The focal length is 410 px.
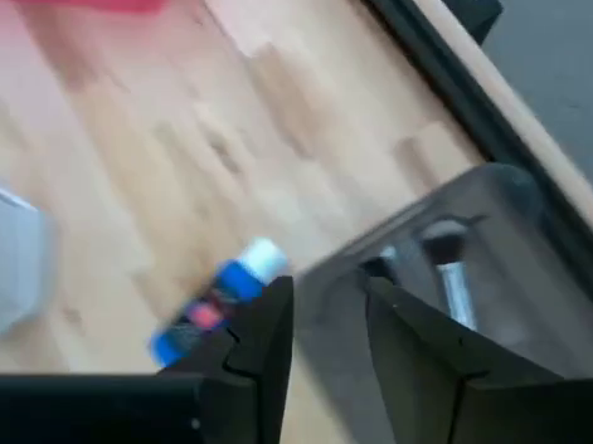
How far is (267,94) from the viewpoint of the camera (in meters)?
0.30

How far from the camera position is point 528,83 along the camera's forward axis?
1150 millimetres

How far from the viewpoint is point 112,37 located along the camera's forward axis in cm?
31.6

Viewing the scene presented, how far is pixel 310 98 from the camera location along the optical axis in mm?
293

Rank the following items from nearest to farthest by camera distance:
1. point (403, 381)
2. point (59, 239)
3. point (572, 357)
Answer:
1. point (403, 381)
2. point (572, 357)
3. point (59, 239)

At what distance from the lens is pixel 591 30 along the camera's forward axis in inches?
45.32

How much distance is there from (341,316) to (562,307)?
5.43 inches

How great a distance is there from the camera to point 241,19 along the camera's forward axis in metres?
0.31

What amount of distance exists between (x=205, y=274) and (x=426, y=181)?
16.4cm

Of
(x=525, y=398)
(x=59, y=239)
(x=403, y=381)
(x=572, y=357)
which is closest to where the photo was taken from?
(x=525, y=398)

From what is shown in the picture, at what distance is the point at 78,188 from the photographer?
0.989 ft

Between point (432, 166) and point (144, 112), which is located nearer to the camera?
point (432, 166)

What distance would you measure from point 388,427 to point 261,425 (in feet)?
0.75

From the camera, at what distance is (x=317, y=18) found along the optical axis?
0.987 feet

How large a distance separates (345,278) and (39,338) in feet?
0.73

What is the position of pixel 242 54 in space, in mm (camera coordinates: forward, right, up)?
(303, -40, 124)

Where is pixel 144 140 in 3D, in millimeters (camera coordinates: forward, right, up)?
(301, -113, 61)

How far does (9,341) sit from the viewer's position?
0.29 metres

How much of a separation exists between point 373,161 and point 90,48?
0.24 metres

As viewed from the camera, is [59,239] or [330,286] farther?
[59,239]

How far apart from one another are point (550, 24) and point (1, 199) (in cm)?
139.7

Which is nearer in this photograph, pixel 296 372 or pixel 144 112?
pixel 296 372

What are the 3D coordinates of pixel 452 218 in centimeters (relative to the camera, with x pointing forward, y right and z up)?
(27.1, 10.3, 0.3)
